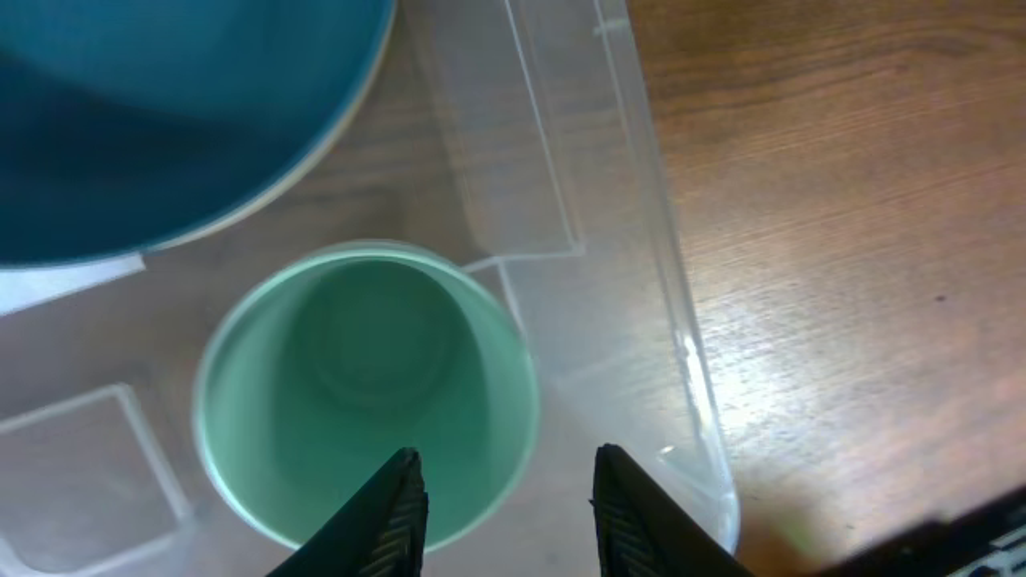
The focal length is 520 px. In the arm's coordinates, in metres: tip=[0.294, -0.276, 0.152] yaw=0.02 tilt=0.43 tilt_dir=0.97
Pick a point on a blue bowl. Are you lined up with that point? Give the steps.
Blue bowl: pixel (177, 101)
Spot straight below the gripper: (433, 335)
Error right in the picture ~ -0.092 m
Error up in the picture ~ 0.091 m
Picture right, in the arm's axes = (cos(yaw), sin(yaw)) = (cos(0.02), sin(0.02)) = (1.000, 0.020)
Picture up, in the arm's axes = (-sin(yaw), cos(yaw)) = (-0.020, 1.000)
Move = error right * picture right + error up * picture up = -0.092 * (1.000, 0.020) + 0.091 * (-0.020, 1.000) = (-0.094, 0.089) m
New position = tip + move = (0.294, -0.276) + (-0.094, 0.089) = (0.200, -0.187) m
Distance to move = sqrt((-0.094)**2 + 0.089**2) = 0.129 m
Lined up (within 0.02 m)? 0.129 >= 0.02, so no
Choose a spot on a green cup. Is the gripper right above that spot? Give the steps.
Green cup: pixel (369, 359)
Spot straight below the gripper: (433, 335)
Error right in the picture ~ -0.026 m
Error up in the picture ~ -0.009 m
Picture right, in the arm's axes = (cos(yaw), sin(yaw)) = (cos(0.02), sin(0.02)) = (1.000, 0.020)
Picture up, in the arm's axes = (-sin(yaw), cos(yaw)) = (-0.020, 1.000)
Move = error right * picture right + error up * picture up = -0.026 * (1.000, 0.020) + (-0.009) * (-0.020, 1.000) = (-0.026, -0.010) m
New position = tip + move = (0.294, -0.276) + (-0.026, -0.010) = (0.268, -0.286) m
Distance to move = sqrt((-0.026)**2 + (-0.010)**2) = 0.028 m
Lined up (within 0.02 m)? 0.028 >= 0.02, so no
